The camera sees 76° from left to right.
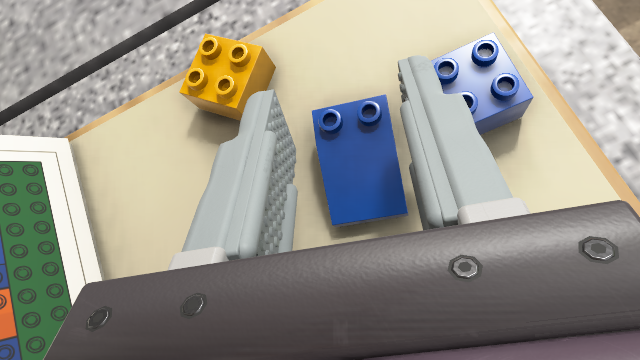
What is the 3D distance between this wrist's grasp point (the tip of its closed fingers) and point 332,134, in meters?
0.020

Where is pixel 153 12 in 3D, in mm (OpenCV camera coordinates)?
(-101, -101, 250)

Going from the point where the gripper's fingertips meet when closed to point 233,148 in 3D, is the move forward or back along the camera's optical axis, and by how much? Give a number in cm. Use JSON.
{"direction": "back", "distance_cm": 3.1}

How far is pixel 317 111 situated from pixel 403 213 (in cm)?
5.5

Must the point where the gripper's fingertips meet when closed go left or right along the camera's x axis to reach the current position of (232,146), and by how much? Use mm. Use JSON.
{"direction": "left", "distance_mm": 34}

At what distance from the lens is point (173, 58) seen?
9.35 inches

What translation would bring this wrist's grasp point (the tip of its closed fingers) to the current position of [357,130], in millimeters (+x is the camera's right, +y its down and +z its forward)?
(7, 6, 16)

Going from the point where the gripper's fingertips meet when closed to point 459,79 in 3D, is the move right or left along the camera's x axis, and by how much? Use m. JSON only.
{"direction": "right", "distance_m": 0.046}

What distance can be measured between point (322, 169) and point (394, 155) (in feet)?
0.098

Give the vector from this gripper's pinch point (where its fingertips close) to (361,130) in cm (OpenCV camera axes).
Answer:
(0.8, 0.6, 1.6)

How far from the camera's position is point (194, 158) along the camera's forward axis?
204mm

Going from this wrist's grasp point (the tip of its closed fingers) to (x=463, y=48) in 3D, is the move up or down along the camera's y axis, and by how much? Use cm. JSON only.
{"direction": "up", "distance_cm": 2.6}

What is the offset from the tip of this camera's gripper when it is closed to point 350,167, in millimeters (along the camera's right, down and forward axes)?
(4, 21, 17)

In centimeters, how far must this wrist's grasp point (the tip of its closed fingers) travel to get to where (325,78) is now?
5.2

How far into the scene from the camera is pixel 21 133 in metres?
0.251

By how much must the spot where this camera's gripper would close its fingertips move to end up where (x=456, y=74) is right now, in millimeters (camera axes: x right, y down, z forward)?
(44, -14, 8)

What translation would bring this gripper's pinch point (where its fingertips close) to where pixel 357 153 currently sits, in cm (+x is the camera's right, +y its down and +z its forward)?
(0.7, 1.5, 1.6)

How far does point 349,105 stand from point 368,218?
0.155ft

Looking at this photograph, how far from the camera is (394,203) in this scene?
167mm

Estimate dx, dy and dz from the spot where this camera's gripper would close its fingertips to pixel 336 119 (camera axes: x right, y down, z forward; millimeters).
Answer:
(-2, 1, 19)
